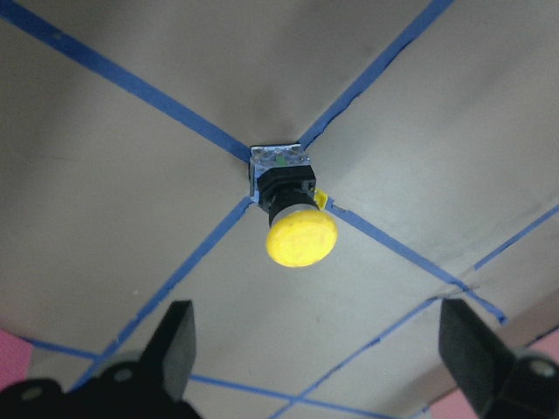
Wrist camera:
Which of the surface at (113, 88) and the surface at (448, 287) is at the greater distance from the camera?
the surface at (448, 287)
Which of the surface at (157, 385) and the surface at (385, 323) is at the greater distance from the camera?
the surface at (385, 323)
Which of the surface at (462, 179) and the surface at (178, 110) is at the greater distance from the camera?
the surface at (462, 179)
